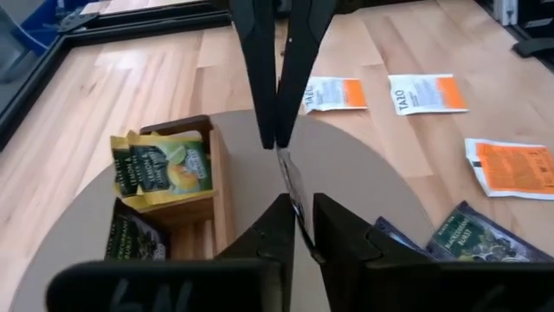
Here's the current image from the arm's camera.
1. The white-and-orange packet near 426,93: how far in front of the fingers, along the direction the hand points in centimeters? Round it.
26 centimetres
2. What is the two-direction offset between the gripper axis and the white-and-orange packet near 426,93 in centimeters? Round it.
right 17 centimetres, up 1 centimetre
